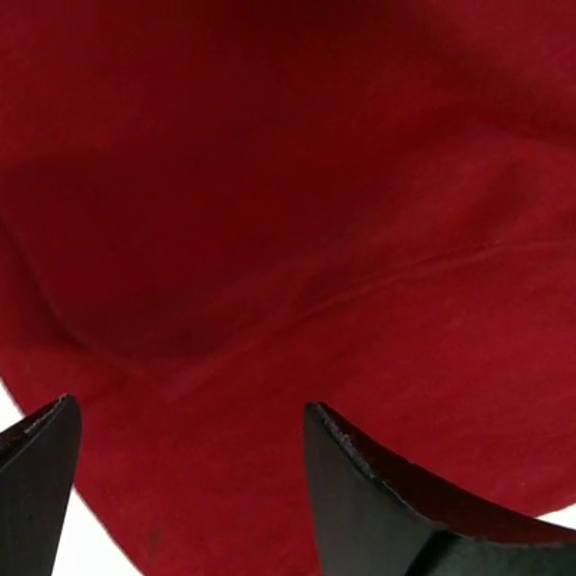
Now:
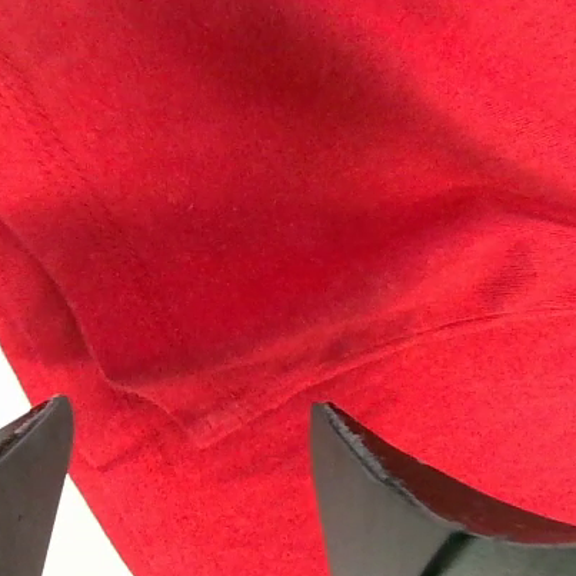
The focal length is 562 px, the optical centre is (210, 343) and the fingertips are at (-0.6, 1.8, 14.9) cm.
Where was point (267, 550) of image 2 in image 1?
[241, 497]
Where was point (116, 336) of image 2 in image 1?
[82, 293]
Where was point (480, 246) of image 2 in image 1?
[468, 170]
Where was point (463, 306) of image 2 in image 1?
[448, 238]
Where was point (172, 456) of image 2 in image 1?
[139, 403]
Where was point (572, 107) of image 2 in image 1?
[574, 9]
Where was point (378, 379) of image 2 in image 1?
[356, 317]
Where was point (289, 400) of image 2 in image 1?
[264, 342]
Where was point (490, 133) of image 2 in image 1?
[485, 37]
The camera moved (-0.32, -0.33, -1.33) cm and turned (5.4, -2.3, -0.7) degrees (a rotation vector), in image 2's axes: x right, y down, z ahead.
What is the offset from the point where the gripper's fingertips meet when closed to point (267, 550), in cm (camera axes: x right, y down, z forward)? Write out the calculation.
Match in image 1: (241, 497)
Lens distortion: small
Without the rotation = (241, 497) rotated by (-5.4, 2.3, 0.7) degrees = (263, 557)
Disparity in y = 557 - 550 = 7 px, too small to triangulate
Estimated depth ≈ 22.8 cm
Right of the camera = (x - centre x) * depth / focal length = (267 - 210) * 22.8 / 562 = 2.3 cm
Down from the camera = (y - centre y) * depth / focal length = (550 - 343) * 22.8 / 562 = 8.4 cm
Offset = (right, down, depth) - fingertips = (2.3, 8.4, 22.8) - (-0.6, 1.8, 14.9) = (2.9, 6.6, 7.9) cm
Between the fingers? no
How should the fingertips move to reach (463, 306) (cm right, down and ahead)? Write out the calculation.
Match in image 1: (448, 238)
Lens distortion: small, but the point shifts too little to triangulate reliably
Estimated depth ≈ 17.4 cm
Right of the camera = (x - centre x) * depth / focal length = (463 - 210) * 17.4 / 562 = 7.8 cm
Down from the camera = (y - centre y) * depth / focal length = (306 - 343) * 17.4 / 562 = -1.1 cm
Offset = (right, down, depth) - fingertips = (7.8, -1.1, 17.4) - (-0.6, 1.8, 14.9) = (8.4, -2.9, 2.5) cm
Between the fingers? no
